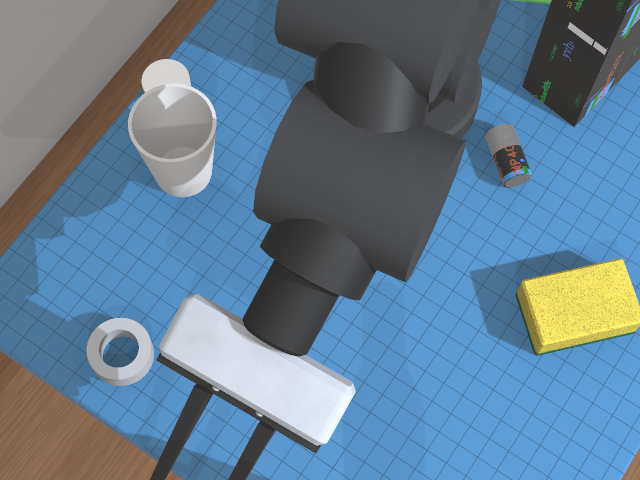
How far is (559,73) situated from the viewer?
99.9cm

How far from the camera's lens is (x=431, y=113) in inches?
39.76

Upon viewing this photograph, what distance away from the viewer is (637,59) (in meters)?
1.064

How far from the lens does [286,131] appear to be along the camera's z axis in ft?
2.422

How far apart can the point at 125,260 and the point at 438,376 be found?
280 millimetres

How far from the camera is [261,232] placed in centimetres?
100.5

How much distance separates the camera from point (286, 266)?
75.3 centimetres

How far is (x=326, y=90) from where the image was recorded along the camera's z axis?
2.466 ft

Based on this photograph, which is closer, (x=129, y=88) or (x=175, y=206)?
(x=175, y=206)

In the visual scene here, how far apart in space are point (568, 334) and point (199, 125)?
35.0 centimetres

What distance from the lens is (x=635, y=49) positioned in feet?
3.340

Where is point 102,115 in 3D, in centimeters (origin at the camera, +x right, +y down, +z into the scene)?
(-32.3, -18.5, 174.0)

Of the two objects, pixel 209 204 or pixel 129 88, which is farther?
pixel 129 88

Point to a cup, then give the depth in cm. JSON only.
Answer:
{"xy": [174, 135], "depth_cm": 101.3}

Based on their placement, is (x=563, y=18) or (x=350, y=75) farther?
(x=563, y=18)

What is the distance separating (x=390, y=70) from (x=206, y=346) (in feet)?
0.724

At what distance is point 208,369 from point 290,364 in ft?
0.184

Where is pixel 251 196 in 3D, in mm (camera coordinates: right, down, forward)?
(-59, -38, 1017)
